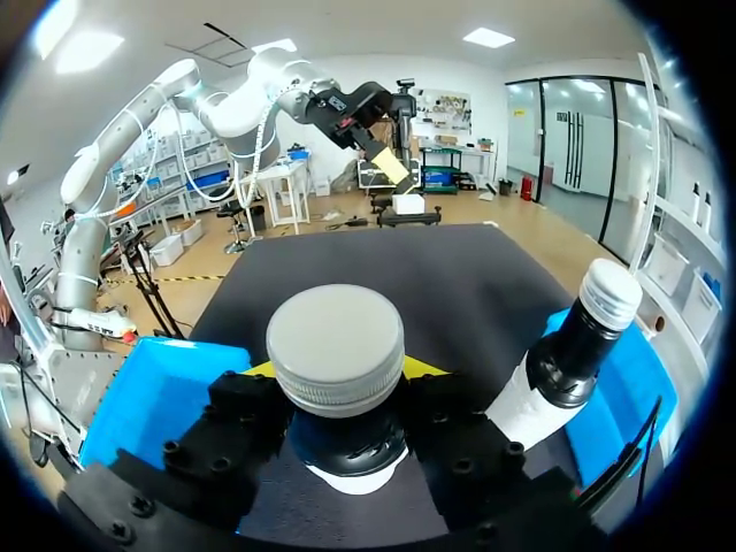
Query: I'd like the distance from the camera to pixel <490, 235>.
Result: approximately 2 feet
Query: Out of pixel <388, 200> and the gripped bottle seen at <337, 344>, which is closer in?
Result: the gripped bottle seen at <337, 344>
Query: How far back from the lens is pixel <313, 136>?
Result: approximately 12 feet
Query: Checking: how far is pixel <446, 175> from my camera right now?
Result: approximately 12 feet
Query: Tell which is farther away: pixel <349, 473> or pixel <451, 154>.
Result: pixel <451, 154>
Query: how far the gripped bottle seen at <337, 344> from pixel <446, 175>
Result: approximately 14 feet
